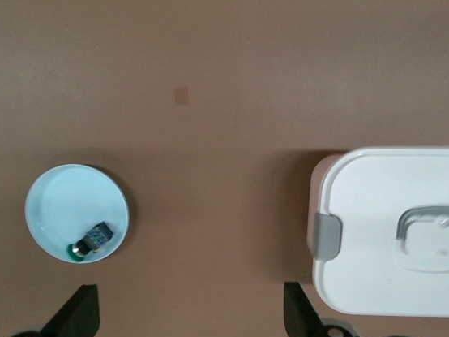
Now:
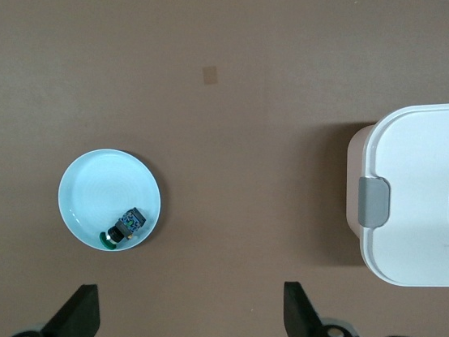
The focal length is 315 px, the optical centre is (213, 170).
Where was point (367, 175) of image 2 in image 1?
[322, 211]
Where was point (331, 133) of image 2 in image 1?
[297, 159]
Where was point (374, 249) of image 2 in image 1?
[324, 279]
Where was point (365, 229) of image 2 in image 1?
[317, 261]
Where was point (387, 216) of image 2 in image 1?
[338, 250]
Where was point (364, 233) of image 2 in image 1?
[316, 265]
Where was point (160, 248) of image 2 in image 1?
[126, 262]
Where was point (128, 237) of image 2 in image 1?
[95, 251]
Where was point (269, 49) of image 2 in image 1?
[241, 74]
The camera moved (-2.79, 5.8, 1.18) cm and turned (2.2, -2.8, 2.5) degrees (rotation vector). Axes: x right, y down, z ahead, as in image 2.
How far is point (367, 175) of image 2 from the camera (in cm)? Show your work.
Same point in image 1: (322, 211)
Lens distortion: small
Corrected for the turn = (322, 211) rotated by (-2.2, 2.8, -2.5) degrees = (342, 219)
Shift in y = 219 - 175 = 44 px
Pixels from centre = 219 - 170 = 49 px
Depth = (focal length · move down - pixels from centre · move ahead) / shift = (315 · 5.8 - 49 · 1.18) / 44 = (1827 - 57.82) / 44 = 1769.18 / 44 = 40.2 cm
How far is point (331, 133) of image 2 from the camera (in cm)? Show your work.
Same point in image 1: (297, 159)
Lens distortion: small
Corrected for the turn = (297, 159) rotated by (-2.2, 2.8, -2.5) degrees = (313, 167)
Shift in y = 167 - 133 = 34 px
Pixels from centre = 167 - 170 = -3 px
Depth = (focal length · move down - pixels from centre · move ahead) / shift = (315 · 5.8 - (-3) · 1.18) / 34 = (1827 - (-3.54)) / 34 = 1830.54 / 34 = 53.8 cm
